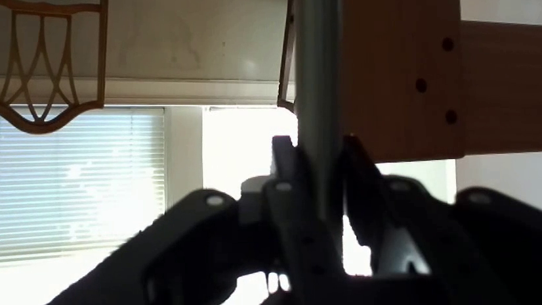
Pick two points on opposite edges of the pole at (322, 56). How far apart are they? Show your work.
Physical size ≈ 1.3 cm
Edges: (296, 57), (339, 56)
Size in pixels = √((339 − 296)² + (57 − 56)²) = 43 px
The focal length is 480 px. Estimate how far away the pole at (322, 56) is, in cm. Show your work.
Depth = focal length × physical size / size in pixels = 480 × 1.3 / 43 = 14.5 cm
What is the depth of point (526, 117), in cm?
46.8
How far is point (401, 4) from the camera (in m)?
0.401
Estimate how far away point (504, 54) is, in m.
0.467
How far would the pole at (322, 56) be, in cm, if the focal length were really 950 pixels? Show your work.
Depth = focal length × physical size / size in pixels = 950 × 1.3 / 43 = 28.7 cm
